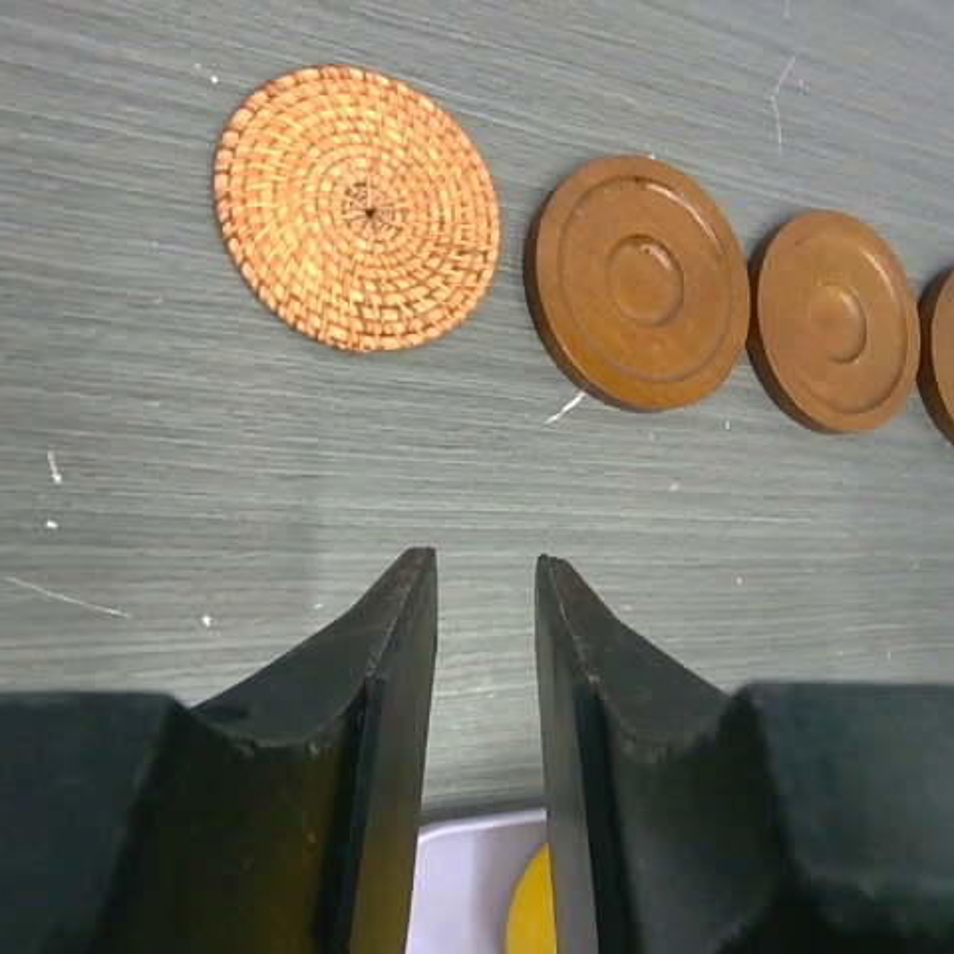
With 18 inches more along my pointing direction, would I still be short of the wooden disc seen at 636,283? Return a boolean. false
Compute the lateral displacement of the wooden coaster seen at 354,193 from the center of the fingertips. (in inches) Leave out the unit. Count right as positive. -1.9
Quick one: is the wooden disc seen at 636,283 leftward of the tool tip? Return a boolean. false
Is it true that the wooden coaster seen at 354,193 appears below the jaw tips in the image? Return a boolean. false
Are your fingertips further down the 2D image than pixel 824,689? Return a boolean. false
